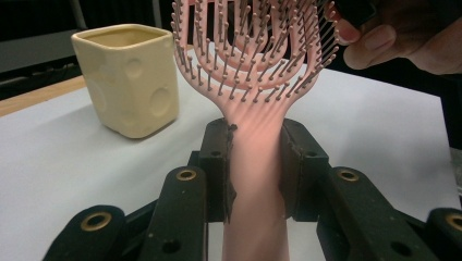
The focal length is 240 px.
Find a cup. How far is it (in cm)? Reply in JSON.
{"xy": [124, 51], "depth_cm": 21.4}
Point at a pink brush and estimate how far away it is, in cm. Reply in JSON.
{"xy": [254, 73], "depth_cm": 9.3}
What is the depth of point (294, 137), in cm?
8.8
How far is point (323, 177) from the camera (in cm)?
7.4
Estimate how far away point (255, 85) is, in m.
0.093
